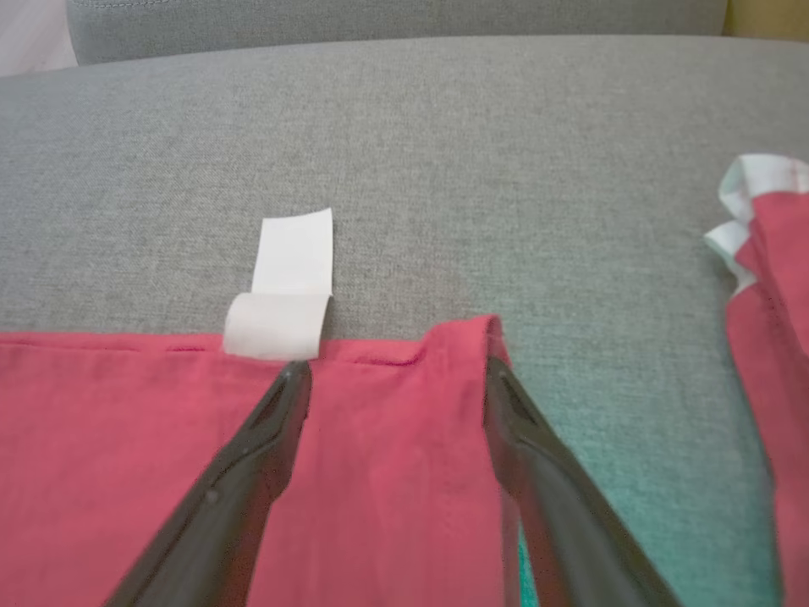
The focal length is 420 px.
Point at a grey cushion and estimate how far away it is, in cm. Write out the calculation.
Pixel: (121, 28)
Edges: (70, 32), (720, 32)
Size in pixels = 720 − 70 = 650 px
True size ≈ 52.2 cm
Depth = focal length × true size / size in pixels = 420 × 52.2 / 650 = 33.7 cm
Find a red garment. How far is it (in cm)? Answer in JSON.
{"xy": [35, 441], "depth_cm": 11.9}
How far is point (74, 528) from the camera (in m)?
0.109
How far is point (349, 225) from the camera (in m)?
0.144
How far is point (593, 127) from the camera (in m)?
0.157
